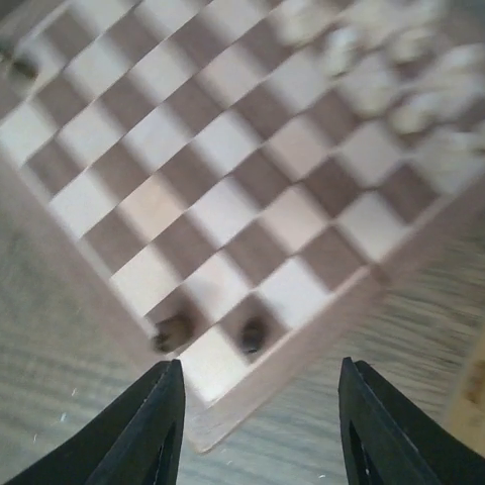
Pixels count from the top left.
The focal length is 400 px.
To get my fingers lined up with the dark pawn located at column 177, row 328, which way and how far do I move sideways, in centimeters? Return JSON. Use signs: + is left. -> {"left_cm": 4.3}
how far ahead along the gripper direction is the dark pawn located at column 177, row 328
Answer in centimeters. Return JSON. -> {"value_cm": 9.4}
